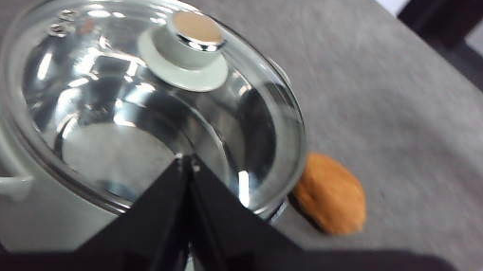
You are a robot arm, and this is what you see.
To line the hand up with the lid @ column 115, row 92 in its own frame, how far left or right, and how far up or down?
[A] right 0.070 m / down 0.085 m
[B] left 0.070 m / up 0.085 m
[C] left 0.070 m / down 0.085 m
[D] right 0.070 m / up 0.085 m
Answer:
C
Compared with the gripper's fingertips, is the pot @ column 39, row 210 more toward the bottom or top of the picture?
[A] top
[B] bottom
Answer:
B
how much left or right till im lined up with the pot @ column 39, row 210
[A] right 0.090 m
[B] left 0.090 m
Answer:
B
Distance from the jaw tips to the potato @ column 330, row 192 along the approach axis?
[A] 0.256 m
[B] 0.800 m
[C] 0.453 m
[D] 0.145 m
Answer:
A
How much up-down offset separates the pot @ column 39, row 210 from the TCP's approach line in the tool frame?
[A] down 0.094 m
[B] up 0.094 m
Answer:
A
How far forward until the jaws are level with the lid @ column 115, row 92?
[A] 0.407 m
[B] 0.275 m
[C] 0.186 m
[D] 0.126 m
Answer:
B
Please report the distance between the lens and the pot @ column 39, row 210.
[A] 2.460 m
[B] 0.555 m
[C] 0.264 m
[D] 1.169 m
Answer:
C
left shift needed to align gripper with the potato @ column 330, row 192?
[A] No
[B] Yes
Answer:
A
